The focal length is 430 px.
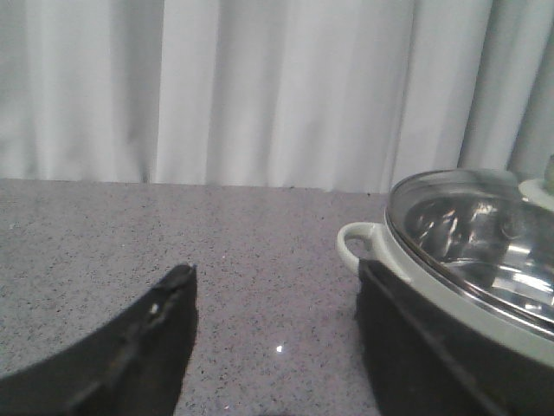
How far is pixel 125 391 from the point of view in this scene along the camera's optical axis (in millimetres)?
61

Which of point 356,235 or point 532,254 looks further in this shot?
point 532,254

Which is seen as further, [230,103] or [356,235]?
[230,103]

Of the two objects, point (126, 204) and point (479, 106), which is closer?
point (126, 204)

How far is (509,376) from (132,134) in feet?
2.05

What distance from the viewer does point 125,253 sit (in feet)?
1.60

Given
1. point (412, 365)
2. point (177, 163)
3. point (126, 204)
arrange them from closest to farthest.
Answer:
1. point (412, 365)
2. point (126, 204)
3. point (177, 163)

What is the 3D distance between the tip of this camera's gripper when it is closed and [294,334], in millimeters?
294

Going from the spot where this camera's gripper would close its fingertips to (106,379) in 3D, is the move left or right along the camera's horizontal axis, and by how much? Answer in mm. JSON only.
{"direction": "left", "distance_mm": 23}

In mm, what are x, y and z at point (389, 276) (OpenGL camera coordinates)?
(27, -20, -102)

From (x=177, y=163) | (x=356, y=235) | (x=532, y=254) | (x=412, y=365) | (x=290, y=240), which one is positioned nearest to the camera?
(x=412, y=365)

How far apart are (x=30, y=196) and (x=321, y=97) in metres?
0.43

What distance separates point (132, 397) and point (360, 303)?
0.06 m

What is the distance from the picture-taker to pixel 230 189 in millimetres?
664

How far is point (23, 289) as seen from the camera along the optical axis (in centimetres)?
42.1

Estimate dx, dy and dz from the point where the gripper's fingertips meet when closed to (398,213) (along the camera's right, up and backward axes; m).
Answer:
(0.095, 0.015, -0.217)

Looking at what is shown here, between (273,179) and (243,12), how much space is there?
9.82 inches

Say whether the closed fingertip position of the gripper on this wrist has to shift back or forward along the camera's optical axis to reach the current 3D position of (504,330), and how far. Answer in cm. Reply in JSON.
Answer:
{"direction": "forward", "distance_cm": 10.9}

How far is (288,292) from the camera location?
1.468 ft

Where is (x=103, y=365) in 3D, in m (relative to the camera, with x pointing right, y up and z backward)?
(-0.026, -0.026, -0.065)

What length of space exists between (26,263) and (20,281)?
0.03 m

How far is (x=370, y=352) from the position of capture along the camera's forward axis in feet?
0.34

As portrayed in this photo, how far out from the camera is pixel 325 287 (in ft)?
1.51

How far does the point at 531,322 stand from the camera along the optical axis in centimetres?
22.0

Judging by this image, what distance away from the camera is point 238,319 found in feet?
1.33

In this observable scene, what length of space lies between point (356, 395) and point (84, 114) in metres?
0.51

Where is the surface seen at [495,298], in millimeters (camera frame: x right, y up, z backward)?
(117, -58, -231)
